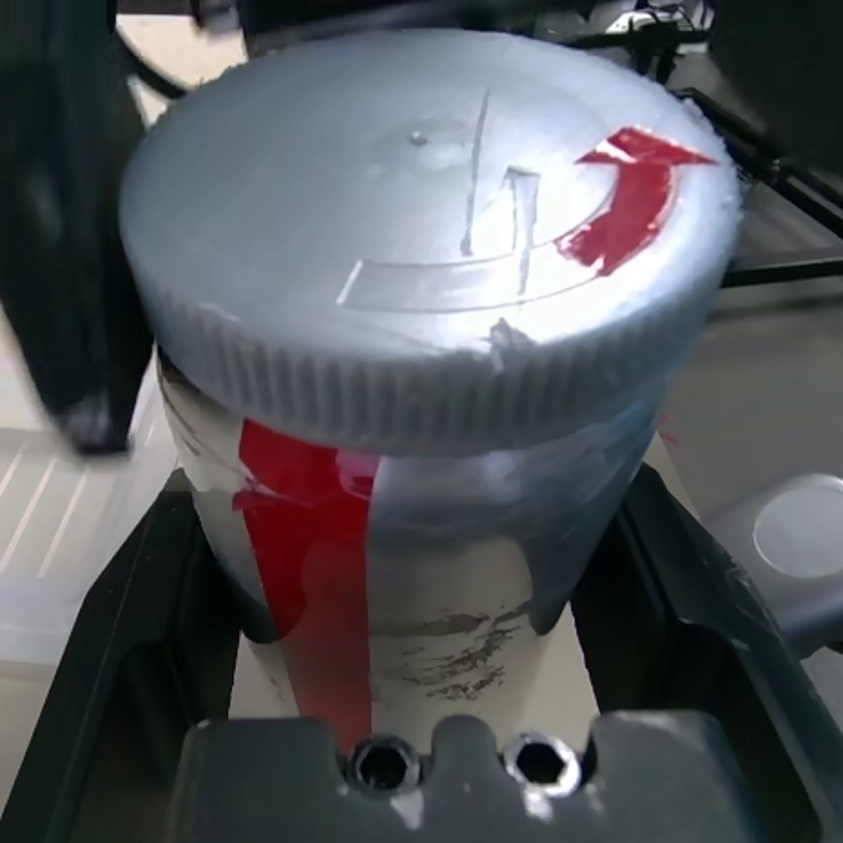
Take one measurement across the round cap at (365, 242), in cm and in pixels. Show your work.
Actual size: about 5.4 cm
Edge pixels: (124, 242), (733, 242)
Apparent size = 733 - 124 = 609 px
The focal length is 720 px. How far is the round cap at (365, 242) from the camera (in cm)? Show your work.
Distance = focal length * actual size / apparent size = 720 * 5.4 / 609 = 6.4 cm
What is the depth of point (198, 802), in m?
0.061
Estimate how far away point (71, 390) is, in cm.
6.9
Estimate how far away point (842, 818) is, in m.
0.064
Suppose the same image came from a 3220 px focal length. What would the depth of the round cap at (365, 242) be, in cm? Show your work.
Distance = focal length * actual size / apparent size = 3220 * 5.4 / 609 = 28.6 cm
